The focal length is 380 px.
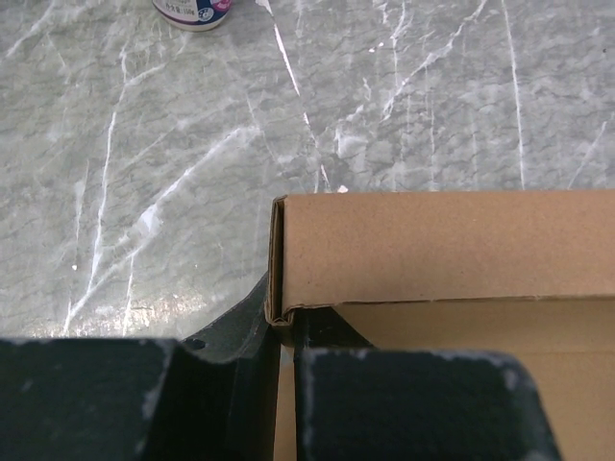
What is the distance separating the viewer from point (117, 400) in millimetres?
31

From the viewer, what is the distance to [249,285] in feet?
0.724

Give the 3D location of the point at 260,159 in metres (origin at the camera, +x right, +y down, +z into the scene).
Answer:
(-0.029, -0.047, 0.244)

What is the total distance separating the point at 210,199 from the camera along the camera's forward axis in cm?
23.1

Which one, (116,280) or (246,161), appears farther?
(246,161)

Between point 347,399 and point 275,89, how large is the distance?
25.8cm

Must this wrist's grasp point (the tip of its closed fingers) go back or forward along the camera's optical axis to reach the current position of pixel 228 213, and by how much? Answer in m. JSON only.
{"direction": "forward", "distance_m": 0.081}

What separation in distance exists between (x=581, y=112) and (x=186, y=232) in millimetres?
331

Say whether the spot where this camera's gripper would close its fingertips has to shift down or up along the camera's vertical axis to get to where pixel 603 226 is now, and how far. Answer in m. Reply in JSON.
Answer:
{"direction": "up", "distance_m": 0.020}

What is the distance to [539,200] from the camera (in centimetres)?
10.6

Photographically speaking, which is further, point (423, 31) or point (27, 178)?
point (423, 31)

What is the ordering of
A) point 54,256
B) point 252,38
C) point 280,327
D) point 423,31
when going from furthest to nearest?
point 423,31, point 252,38, point 54,256, point 280,327

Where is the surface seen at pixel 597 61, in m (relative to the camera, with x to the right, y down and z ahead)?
(0.261, -0.153, 0.334)

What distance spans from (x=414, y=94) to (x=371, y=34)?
60 millimetres

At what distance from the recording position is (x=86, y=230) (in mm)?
212

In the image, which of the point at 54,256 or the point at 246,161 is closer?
the point at 54,256

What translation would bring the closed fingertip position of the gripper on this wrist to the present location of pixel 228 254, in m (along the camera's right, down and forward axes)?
(-0.040, -0.005, 0.074)

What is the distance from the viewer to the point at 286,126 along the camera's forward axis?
25.5 cm

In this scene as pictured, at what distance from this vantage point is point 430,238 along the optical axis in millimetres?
99

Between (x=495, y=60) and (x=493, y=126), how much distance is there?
0.217ft

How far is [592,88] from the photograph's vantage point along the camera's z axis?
1.058ft

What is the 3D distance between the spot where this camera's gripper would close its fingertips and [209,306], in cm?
8.4

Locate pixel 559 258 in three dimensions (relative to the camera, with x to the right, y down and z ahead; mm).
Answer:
(67, 7, 99)

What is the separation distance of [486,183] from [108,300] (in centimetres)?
26.0

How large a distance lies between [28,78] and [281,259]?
0.233m

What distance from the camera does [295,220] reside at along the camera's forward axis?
98 millimetres

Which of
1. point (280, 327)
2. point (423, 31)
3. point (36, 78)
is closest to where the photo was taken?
point (280, 327)
